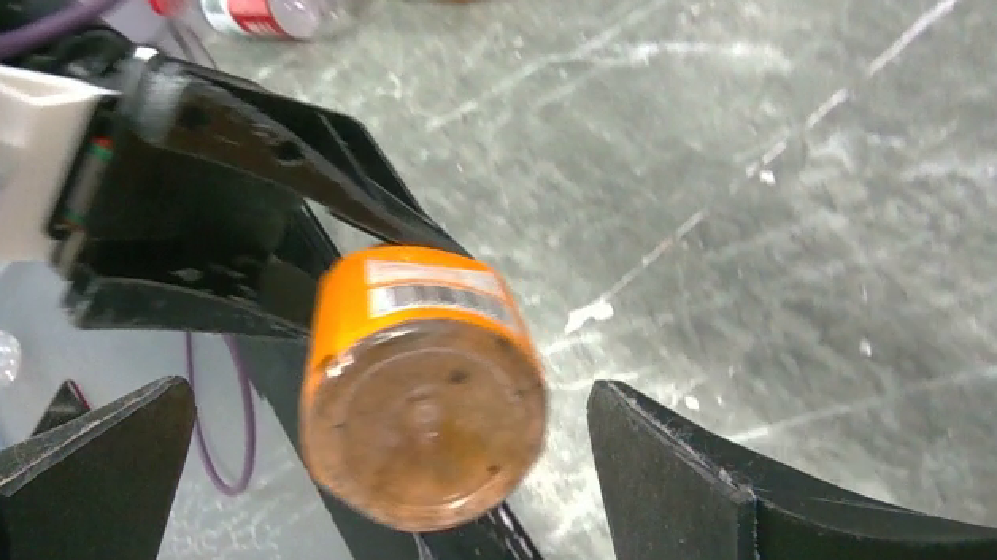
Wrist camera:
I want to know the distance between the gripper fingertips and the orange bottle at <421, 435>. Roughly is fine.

I'd put it at 3 centimeters.

